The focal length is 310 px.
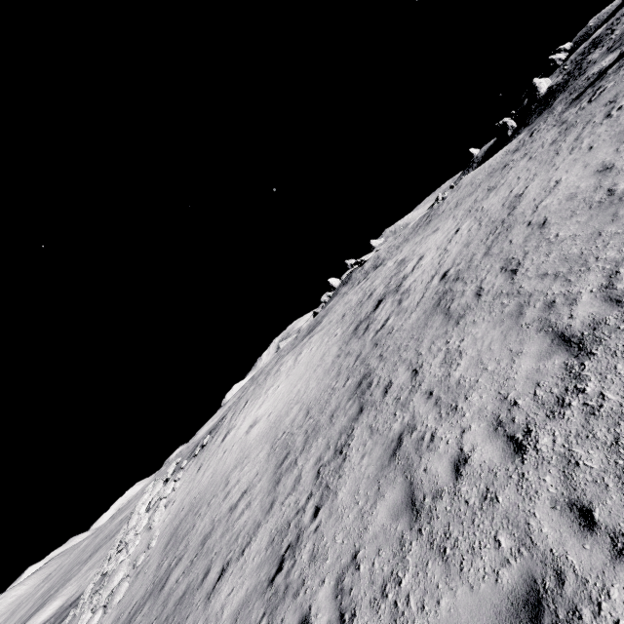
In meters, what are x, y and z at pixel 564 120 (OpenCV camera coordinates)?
(14.69, -11.17, 18.19)

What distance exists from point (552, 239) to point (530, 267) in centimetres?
113

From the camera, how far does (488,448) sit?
5395 mm

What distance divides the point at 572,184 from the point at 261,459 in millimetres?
15281

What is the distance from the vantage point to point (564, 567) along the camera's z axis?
352 cm

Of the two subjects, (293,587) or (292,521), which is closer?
(293,587)

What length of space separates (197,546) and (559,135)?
25139mm

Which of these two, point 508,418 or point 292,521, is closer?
point 508,418

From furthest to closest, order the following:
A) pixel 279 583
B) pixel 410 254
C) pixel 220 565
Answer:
pixel 410 254 → pixel 220 565 → pixel 279 583

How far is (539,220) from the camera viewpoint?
10.2 metres

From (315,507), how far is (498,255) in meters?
9.72

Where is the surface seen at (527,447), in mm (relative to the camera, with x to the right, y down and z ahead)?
(3372, 2108, 4871)

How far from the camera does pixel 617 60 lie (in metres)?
19.7

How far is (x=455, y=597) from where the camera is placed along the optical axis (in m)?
4.14

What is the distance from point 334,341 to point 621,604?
50.9 feet

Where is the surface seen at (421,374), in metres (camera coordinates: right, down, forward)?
(3.11, 1.78, 8.84)

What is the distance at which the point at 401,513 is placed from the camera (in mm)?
5836

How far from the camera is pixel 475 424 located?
19.7ft

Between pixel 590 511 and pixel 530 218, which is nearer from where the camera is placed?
pixel 590 511

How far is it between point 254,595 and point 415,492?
492 centimetres

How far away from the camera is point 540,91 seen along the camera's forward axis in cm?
5247

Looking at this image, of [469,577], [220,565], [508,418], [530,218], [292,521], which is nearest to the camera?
[469,577]

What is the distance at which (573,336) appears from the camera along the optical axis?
18.8ft
